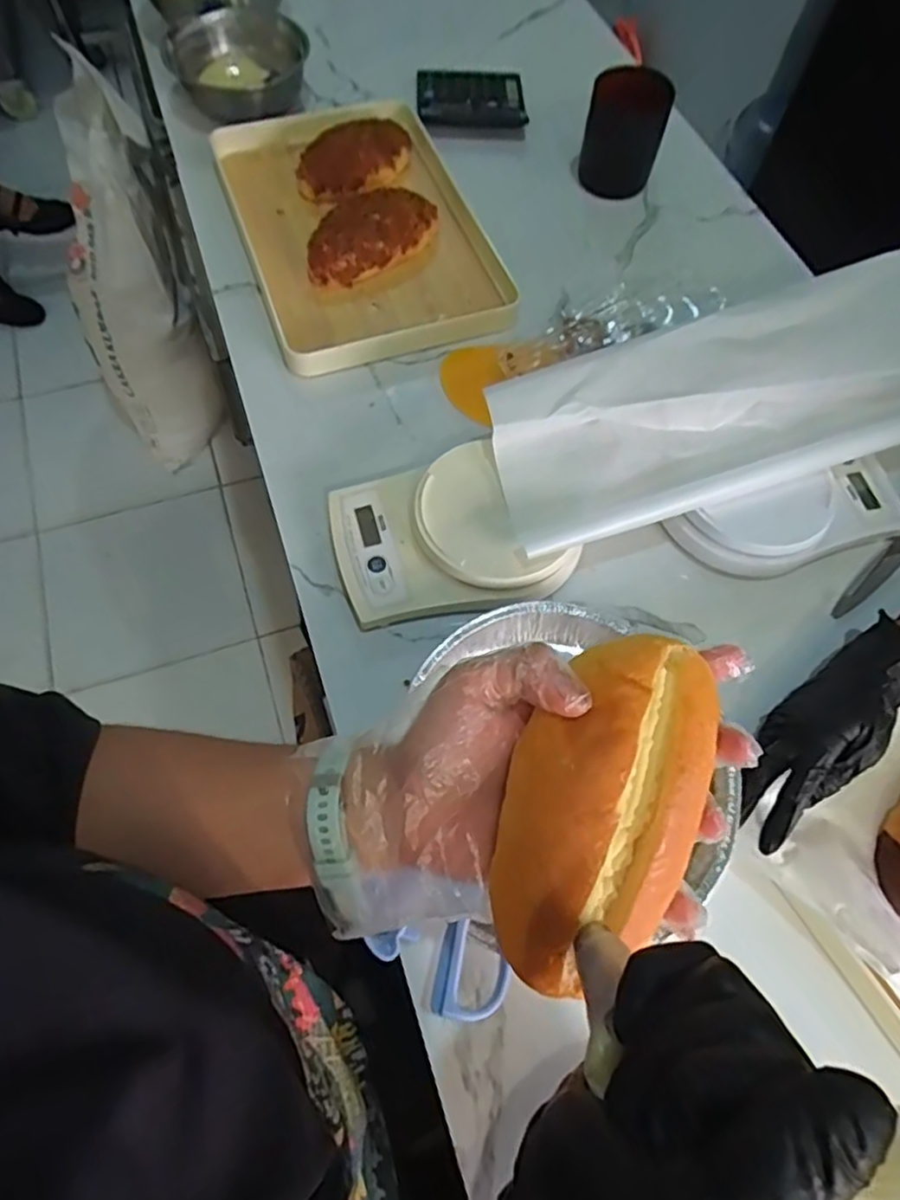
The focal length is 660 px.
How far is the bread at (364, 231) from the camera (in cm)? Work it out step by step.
Edges: (307, 271), (436, 206)
True span ≈ 14.3 cm
Span in the image = √((436 − 307)² + (271 − 206)²) = 144 px
Depth = focal length × true span ÷ span in the image = 660 × 14.3 ÷ 144 = 65.5 cm
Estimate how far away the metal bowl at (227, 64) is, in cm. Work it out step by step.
Edges: (162, 52), (308, 52)
True span ≈ 16.3 cm
Span in the image = 308 − 162 = 146 px
Depth = focal length × true span ÷ span in the image = 660 × 16.3 ÷ 146 = 73.7 cm
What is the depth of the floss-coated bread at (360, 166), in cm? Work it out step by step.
Edges: (296, 178), (410, 139)
True span ≈ 12.6 cm
Span in the image = √((410 − 296)² + (178 − 139)²) = 120 px
Depth = focal length × true span ÷ span in the image = 660 × 12.6 ÷ 120 = 69.3 cm
